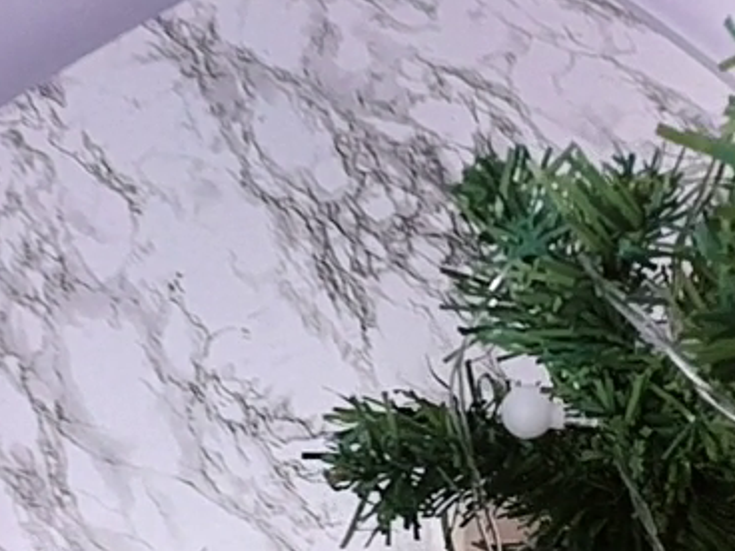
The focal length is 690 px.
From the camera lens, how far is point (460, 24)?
578 millimetres

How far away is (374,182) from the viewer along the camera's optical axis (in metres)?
0.494

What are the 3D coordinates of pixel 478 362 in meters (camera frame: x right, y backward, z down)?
(0.068, -0.421, 0.054)

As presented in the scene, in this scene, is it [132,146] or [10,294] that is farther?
[132,146]

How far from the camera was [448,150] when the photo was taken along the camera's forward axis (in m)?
0.509

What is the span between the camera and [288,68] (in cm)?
54.8

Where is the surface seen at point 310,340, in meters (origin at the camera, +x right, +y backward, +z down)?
(-0.036, -0.436, 0.041)

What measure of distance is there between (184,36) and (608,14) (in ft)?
1.286

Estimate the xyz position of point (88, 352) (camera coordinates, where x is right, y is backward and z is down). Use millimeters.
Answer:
(-183, -428, 52)

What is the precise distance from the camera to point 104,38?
597 millimetres

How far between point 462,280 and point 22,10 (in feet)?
1.430

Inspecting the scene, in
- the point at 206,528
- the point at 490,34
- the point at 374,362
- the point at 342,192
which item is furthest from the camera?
the point at 490,34

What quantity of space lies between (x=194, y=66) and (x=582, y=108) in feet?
1.064

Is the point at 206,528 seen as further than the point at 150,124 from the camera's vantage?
No

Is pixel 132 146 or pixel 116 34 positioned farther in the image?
pixel 116 34

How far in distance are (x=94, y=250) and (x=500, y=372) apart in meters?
0.290

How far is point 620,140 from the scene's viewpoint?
1.701 feet

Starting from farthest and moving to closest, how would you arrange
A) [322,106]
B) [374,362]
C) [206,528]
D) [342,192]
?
[322,106]
[342,192]
[374,362]
[206,528]

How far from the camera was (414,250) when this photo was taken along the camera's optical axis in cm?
46.8

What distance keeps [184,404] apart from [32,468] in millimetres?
109

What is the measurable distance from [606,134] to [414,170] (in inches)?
6.37

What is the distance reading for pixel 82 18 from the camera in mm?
565

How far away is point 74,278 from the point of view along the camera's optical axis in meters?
0.452
